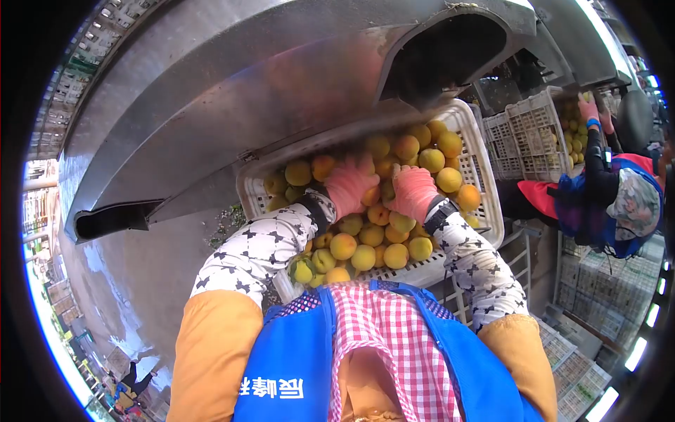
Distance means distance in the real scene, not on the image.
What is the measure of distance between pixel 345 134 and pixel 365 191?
12.3 centimetres

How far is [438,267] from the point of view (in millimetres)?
451

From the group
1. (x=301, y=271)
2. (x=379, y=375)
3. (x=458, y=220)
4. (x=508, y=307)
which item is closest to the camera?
(x=379, y=375)

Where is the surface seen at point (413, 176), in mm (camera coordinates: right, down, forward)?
(120, -75, 406)

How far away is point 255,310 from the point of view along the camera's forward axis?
0.698ft

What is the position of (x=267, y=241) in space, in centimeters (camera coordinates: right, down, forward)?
(-11.5, 3.6, 27.6)

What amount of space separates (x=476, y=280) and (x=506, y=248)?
57.49 inches

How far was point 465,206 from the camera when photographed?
1.565 feet

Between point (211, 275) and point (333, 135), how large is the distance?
1.037ft

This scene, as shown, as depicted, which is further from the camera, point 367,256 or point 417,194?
point 367,256

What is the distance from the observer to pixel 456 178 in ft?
1.524

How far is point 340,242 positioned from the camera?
0.473 m

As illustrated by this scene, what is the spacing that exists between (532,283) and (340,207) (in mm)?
2131

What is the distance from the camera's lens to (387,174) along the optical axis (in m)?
0.472

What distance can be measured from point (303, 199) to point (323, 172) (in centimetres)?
9.8

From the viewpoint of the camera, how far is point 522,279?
1.397 m

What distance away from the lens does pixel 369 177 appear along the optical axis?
439mm

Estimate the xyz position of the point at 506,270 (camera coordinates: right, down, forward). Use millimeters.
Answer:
(253, 92, 281)

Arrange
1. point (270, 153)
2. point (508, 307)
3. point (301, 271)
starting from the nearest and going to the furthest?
point (508, 307)
point (270, 153)
point (301, 271)

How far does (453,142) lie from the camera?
441 mm

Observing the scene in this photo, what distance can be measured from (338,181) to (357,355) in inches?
12.12

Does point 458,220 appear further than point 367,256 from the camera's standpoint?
No

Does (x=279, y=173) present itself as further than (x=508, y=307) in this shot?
Yes
